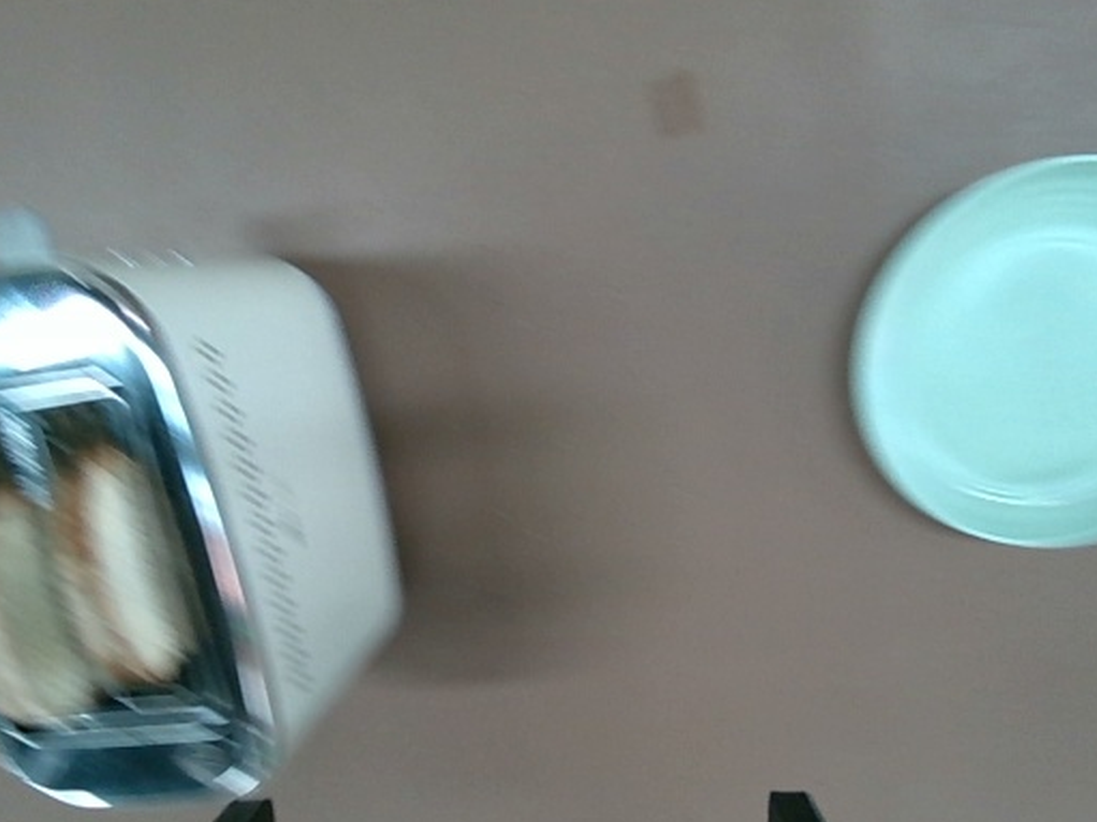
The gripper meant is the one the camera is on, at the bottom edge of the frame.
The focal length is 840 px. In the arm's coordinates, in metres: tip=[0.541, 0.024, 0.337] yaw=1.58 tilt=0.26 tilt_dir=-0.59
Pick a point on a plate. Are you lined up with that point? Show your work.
Plate: pixel (1057, 357)
Spot straight below the gripper: (648, 432)
Gap right in the picture ~ 0.215 m
Gap up in the picture ~ 0.045 m
Picture right, in the arm's axes = (cos(yaw), sin(yaw)) = (cos(1.58), sin(1.58)) = (-0.009, 1.000)
Picture up, in the arm's axes = (-sin(yaw), cos(yaw)) = (-1.000, -0.009)
Move = gap right * picture right + gap up * picture up = 0.215 * (-0.009, 1.000) + 0.045 * (-1.000, -0.009) = (-0.047, 0.215) m
Target = tip + move = (0.541, 0.024) + (-0.047, 0.215) = (0.494, 0.239) m
Length of the move = sqrt((-0.047)**2 + 0.215**2) = 0.220 m
Lined up (within 0.02 m)? 0.220 >= 0.02, so no
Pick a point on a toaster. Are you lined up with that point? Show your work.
Toaster: pixel (132, 460)
Spot straight below the gripper: (648, 432)
Gap right in the picture ~ -0.198 m
Gap up in the picture ~ 0.028 m (measured in the arm's xy plane; from this camera angle, the point appears below the landing spot)
Picture right, in the arm's axes = (cos(yaw), sin(yaw)) = (cos(1.58), sin(1.58)) = (-0.009, 1.000)
Picture up, in the arm's axes = (-sin(yaw), cos(yaw)) = (-1.000, -0.009)
Move = gap right * picture right + gap up * picture up = -0.198 * (-0.009, 1.000) + 0.028 * (-1.000, -0.009) = (-0.026, -0.198) m
Target = tip + move = (0.541, 0.024) + (-0.026, -0.198) = (0.515, -0.174) m
Length of the move = sqrt((-0.026)**2 + (-0.198)**2) = 0.200 m
Lined up (within 0.02 m)? 0.200 >= 0.02, so no
